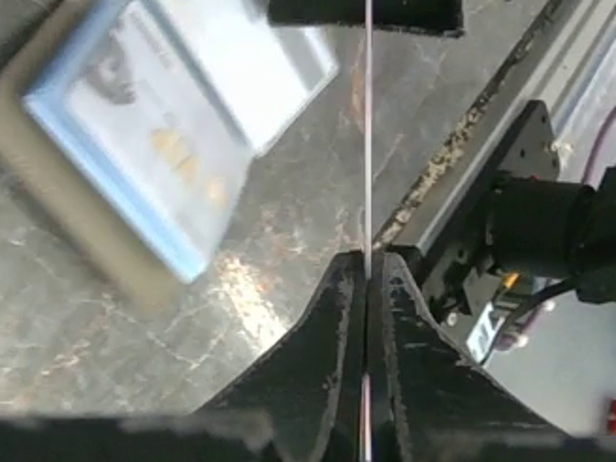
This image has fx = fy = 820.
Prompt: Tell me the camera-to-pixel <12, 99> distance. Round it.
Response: 11 inches

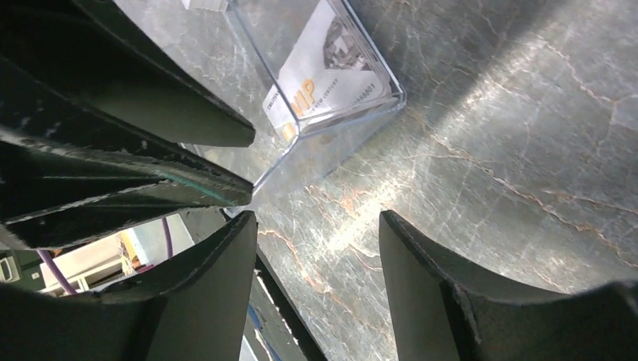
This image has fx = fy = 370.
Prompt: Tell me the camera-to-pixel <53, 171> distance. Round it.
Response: 5 inches

